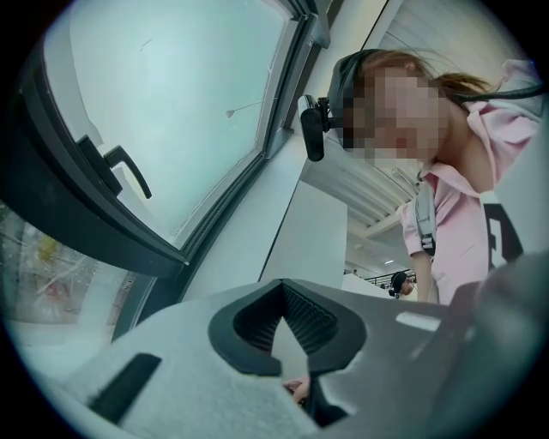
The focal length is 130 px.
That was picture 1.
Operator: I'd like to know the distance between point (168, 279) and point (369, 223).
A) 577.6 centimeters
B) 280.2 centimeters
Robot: B
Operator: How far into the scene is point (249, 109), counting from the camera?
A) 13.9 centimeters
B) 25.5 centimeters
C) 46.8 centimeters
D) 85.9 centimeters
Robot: C
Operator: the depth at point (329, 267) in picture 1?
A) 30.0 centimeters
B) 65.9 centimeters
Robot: B
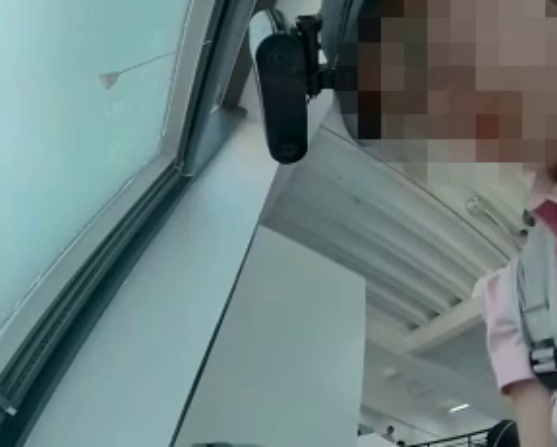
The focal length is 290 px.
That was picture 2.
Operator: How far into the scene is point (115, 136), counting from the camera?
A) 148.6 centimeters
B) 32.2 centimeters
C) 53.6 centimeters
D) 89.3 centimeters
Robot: C
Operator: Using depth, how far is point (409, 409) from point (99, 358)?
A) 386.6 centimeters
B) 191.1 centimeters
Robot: A
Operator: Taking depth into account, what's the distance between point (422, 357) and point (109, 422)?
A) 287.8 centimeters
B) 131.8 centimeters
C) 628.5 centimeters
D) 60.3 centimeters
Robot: A
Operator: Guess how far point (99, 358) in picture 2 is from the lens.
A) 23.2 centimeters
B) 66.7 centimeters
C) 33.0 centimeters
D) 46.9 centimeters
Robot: D
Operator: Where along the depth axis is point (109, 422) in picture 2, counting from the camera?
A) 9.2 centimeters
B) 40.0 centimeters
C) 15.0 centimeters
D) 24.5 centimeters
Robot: B
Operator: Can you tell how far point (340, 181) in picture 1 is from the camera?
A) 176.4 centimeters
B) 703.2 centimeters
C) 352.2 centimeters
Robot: A
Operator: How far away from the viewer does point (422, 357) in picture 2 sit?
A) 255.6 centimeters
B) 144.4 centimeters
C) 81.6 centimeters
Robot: A
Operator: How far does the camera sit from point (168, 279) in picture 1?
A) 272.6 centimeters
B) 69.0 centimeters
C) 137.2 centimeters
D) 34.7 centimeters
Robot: D
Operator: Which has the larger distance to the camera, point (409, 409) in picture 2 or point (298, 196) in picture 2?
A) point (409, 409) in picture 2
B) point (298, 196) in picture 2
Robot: A
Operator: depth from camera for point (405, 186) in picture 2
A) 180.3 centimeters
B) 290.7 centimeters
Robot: A
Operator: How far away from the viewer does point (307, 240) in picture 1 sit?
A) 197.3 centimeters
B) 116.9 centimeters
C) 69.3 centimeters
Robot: C
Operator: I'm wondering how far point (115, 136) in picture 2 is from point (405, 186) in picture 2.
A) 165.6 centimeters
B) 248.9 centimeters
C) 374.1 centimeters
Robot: A
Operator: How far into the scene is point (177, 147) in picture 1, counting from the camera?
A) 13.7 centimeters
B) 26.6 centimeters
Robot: B
